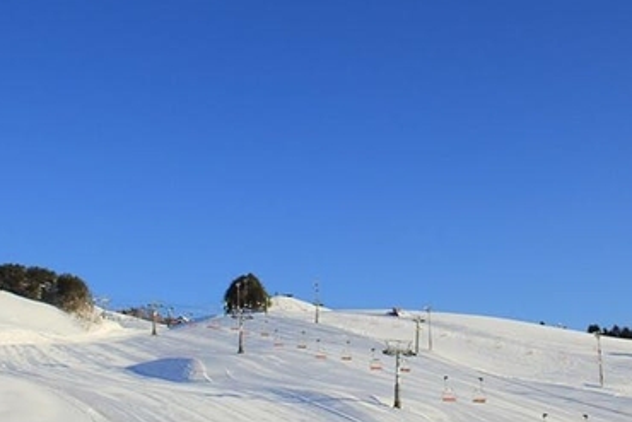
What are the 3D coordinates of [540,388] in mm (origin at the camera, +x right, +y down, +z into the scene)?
(17027, 13471, 76010)

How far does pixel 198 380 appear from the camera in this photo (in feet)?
244

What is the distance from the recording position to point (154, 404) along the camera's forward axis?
60.8m

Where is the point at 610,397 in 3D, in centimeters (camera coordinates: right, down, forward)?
(2177, 1376, 7388)

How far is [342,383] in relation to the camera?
71.7 metres

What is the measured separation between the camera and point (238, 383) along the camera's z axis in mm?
72284

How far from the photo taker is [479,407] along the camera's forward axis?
64707 mm

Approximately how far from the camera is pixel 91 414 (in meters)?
56.7

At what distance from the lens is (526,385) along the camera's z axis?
78.0 meters

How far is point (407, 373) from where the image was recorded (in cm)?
7848

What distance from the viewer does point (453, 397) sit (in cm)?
6708

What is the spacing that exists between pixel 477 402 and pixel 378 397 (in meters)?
6.53

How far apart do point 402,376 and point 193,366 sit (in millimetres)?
16106

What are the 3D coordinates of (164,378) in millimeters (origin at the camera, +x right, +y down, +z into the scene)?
(-11423, 12696, 77073)
